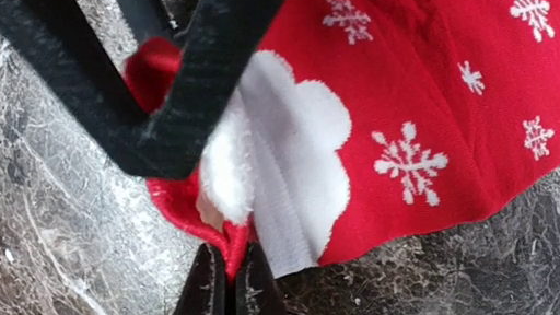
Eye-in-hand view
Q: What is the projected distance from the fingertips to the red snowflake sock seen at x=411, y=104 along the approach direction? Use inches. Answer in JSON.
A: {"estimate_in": 1.4}
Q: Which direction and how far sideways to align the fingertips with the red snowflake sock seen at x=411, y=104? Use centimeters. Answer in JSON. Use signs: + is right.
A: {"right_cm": 5.3}
